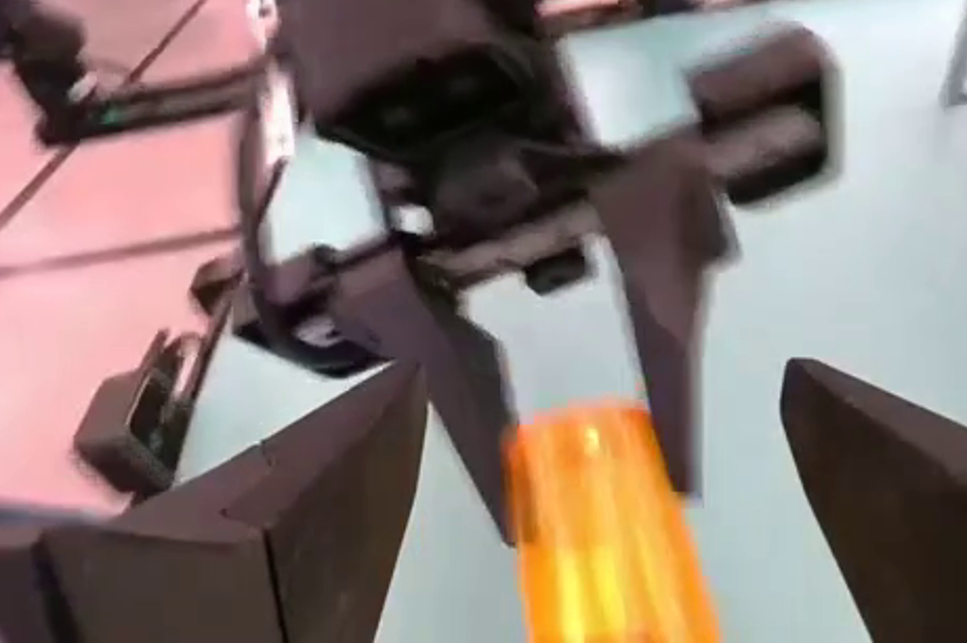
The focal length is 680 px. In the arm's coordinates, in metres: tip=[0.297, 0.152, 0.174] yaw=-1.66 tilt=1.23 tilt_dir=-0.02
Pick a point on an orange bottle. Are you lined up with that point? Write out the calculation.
Orange bottle: at (598, 520)
Where the gripper would land, going straight down: (627, 514)
Error right in the picture ≈ -0.006 m
Error up in the picture ≈ -0.001 m
Picture right, in the arm's axes = (cos(yaw), sin(yaw)) = (cos(-1.66), sin(-1.66)) = (-0.089, -0.996)
Picture up, in the arm's axes = (-sin(yaw), cos(yaw)) = (0.996, -0.089)
Move = error right × picture right + error up × picture up = -0.006 × (-0.089, -0.996) + (-0.001) × (0.996, -0.089) = (0.000, 0.006) m
Target = tip + move = (0.297, 0.152) + (0.000, 0.006) = (0.297, 0.158) m
Length of the move = √(0.000² + 0.006²) = 0.006 m
Lined up (within 0.02 m)? 0.006 < 0.02, so yes
